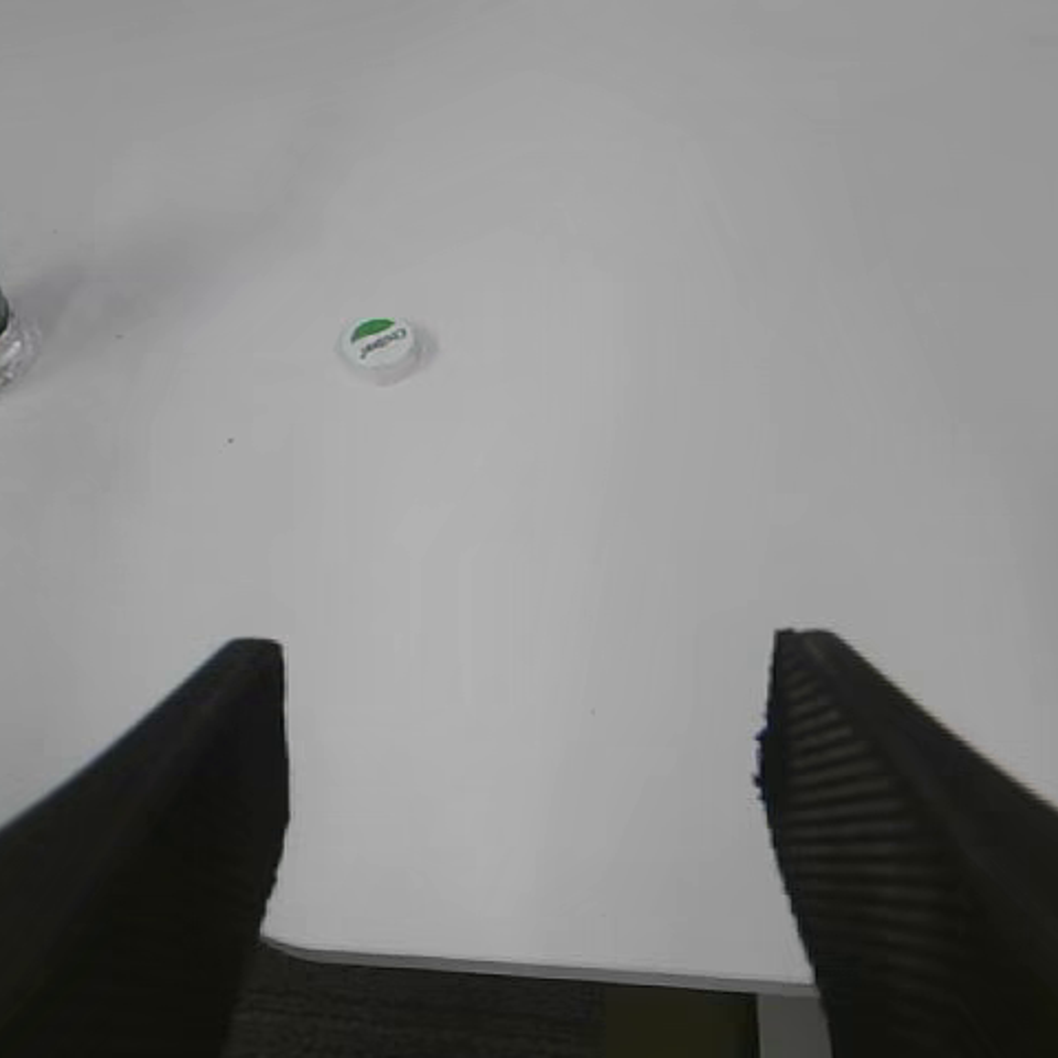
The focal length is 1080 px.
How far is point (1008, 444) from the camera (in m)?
0.46
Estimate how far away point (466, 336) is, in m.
0.48
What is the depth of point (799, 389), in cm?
47.3
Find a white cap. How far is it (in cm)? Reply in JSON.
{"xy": [382, 347], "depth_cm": 46.5}
